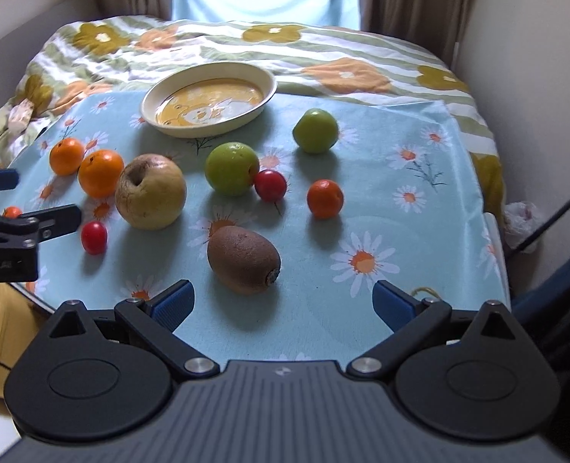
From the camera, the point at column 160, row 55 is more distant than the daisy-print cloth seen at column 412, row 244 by 674 millimetres.
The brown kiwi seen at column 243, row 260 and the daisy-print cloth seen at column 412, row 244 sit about 161 millimetres from each other.
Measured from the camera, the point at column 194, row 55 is 897 millimetres away.
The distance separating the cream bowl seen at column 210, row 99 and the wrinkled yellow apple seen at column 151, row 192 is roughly 231 millimetres.
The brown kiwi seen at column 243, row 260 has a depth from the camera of 211 millimetres.
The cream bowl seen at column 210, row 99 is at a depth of 383 millimetres.
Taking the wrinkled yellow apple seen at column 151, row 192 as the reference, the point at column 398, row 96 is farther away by 490 millimetres.
